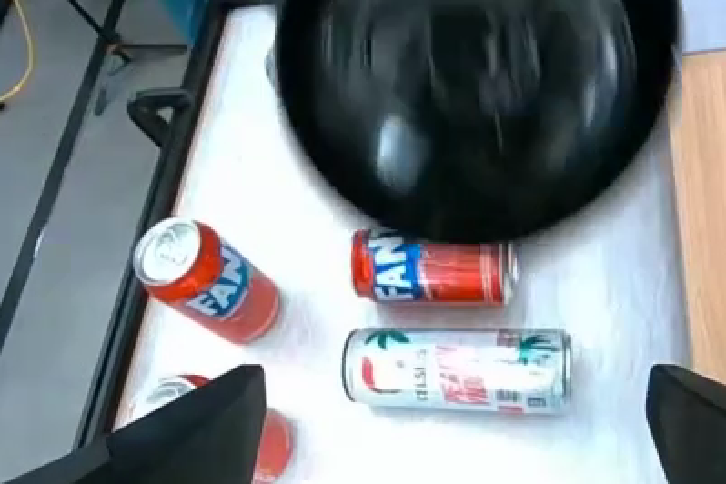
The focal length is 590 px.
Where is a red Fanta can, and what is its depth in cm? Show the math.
Position in the image: (410, 270)
Edge pixels: (351, 264), (515, 270)
Size in pixels = √((515 - 351)² + (270 - 264)²) = 164 px
Actual size ≈ 12.1 cm
Distance = focal length · actual size / size in pixels = 590 · 12.1 / 164 = 43.5 cm
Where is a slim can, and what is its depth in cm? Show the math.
Position in the image: (450, 370)
Edge pixels: (342, 372), (570, 372)
Size in pixels = 570 - 342 = 228 px
Actual size ≈ 15.5 cm
Distance = focal length · actual size / size in pixels = 590 · 15.5 / 228 = 40.1 cm
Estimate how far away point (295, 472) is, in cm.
45.7
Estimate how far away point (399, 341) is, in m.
0.41
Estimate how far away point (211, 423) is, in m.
0.08
